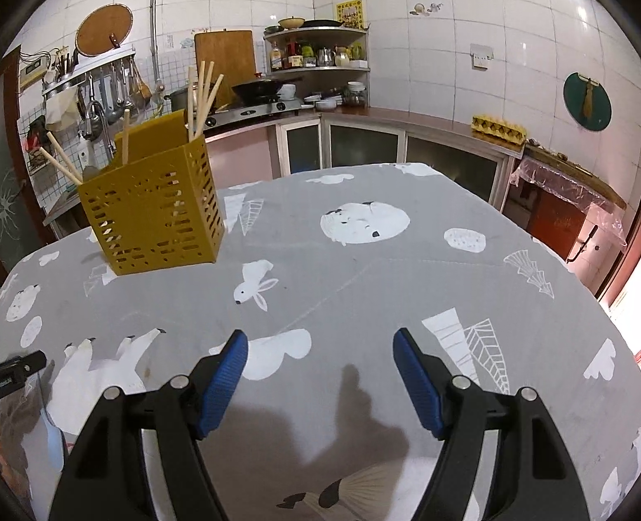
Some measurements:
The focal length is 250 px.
### What's the 3D distance point (354, 202) to point (403, 268)? No need to be exact.
about 14 centimetres

### Please tell me the depth of point (311, 100) as seen from the camera. No need to be exact.
about 167 centimetres

### How far is point (373, 372) away from point (444, 151)? No need to be exact.
about 116 centimetres

### Of point (354, 202) and point (444, 151), which one is farther from the camera?
point (444, 151)

### What distance is point (373, 372) from the camera at? No need to be exact.
about 16 centimetres

### Compared with point (221, 324), is point (403, 268) farther from the camera? (Y/N)
Y

### the depth at point (252, 60)? No need to be exact.
about 133 centimetres

